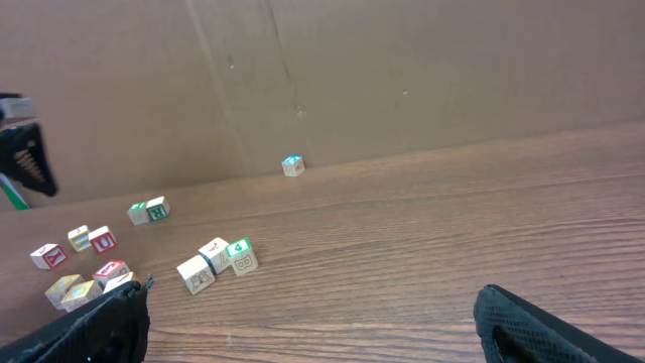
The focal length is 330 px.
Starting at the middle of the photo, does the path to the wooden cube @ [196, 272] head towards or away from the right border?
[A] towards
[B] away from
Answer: B
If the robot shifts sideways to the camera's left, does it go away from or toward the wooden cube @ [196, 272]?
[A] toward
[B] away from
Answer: A
